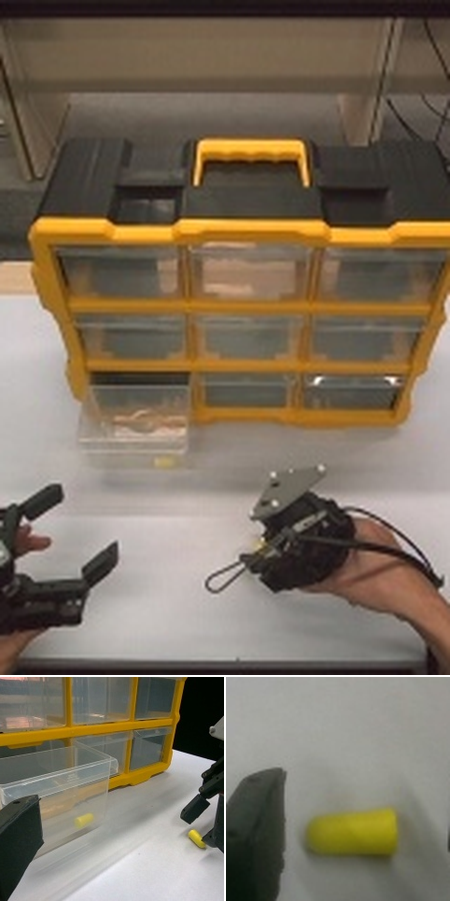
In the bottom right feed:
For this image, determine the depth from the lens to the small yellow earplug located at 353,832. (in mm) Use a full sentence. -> The small yellow earplug located at 353,832 appears at a camera distance of 110 mm.
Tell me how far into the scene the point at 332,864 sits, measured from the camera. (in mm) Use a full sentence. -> In this image, the depth of the point at 332,864 is roughly 119 mm.
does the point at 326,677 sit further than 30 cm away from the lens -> No
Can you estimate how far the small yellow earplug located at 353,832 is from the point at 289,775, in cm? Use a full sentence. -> Measured in 3D, the distance from the point at 289,775 to the small yellow earplug located at 353,832 is 3 cm.
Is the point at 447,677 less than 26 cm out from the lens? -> Yes
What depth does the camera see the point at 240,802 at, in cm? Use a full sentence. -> The range from the camera to the point at 240,802 is 8 cm.
